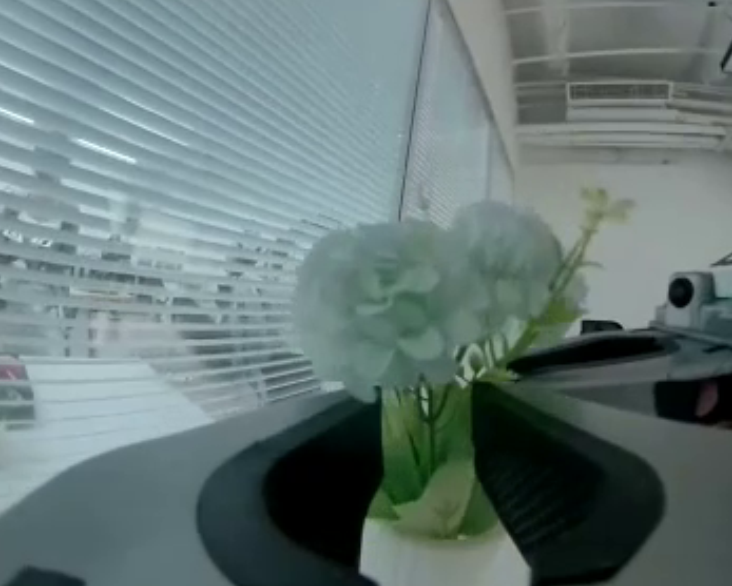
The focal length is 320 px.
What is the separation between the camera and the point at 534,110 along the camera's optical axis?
2704 mm

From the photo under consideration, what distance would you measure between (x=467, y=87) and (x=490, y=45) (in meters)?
0.756

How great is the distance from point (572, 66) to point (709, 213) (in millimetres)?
2052

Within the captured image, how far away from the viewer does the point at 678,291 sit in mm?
129

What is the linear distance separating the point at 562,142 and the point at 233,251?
3280 millimetres

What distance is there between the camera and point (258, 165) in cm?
48.1

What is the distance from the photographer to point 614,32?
1.606 m

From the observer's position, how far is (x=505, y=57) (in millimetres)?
2058

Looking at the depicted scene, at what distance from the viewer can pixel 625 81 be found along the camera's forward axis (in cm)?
176.0

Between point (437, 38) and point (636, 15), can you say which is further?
point (636, 15)

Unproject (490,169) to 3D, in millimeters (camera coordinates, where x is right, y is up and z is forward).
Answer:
(786, 788, 1824)

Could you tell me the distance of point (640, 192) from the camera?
2335 mm

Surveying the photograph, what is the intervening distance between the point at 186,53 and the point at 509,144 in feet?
8.990

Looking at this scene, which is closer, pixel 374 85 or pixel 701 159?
pixel 374 85

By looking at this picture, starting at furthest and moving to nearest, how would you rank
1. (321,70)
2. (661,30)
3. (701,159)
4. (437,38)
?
(701,159) → (661,30) → (437,38) → (321,70)

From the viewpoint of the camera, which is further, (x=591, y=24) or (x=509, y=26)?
(x=509, y=26)

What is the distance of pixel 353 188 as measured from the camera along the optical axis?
697 mm

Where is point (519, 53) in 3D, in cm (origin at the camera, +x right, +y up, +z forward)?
(142.3, 231.2, 229.6)

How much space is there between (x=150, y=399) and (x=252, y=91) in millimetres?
463

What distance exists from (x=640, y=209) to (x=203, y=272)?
3553 millimetres

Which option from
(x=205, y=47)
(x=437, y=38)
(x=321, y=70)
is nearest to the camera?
(x=205, y=47)

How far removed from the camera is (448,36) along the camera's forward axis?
3.418 feet

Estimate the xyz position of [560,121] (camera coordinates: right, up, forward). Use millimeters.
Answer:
(1895, 1693, 2477)
